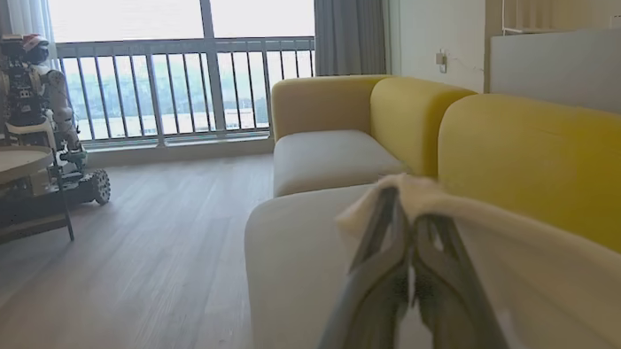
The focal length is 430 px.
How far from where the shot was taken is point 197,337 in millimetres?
1451

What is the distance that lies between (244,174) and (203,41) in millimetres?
1300

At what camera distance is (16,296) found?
185.8cm

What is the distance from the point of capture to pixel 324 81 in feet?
9.276

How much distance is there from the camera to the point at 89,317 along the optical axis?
5.412 ft

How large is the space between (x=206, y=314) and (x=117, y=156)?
2.566 m

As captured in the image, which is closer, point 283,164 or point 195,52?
point 283,164

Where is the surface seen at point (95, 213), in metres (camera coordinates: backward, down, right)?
(-2.726, 0.218, -1.183)

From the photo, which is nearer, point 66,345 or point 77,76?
point 66,345

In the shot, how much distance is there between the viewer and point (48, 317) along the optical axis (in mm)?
1676

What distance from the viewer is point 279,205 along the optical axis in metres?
1.474

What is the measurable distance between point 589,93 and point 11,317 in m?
2.031

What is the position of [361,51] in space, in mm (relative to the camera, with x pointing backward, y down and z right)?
(-3633, -1041, 431)

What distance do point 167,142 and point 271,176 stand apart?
1153 millimetres

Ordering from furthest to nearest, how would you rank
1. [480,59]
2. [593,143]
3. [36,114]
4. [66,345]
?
[36,114], [480,59], [66,345], [593,143]

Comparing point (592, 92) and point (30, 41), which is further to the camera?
point (30, 41)

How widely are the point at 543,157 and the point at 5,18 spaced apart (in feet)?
12.487

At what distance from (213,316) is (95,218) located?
1.383 metres

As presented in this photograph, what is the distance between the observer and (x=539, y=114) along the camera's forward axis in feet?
3.367

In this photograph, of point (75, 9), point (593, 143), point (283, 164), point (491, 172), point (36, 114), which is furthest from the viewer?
point (75, 9)

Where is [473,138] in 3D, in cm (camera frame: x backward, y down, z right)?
(-129.0, -11.2, 50.7)

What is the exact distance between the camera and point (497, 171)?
1.136m

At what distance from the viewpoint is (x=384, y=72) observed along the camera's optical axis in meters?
3.649
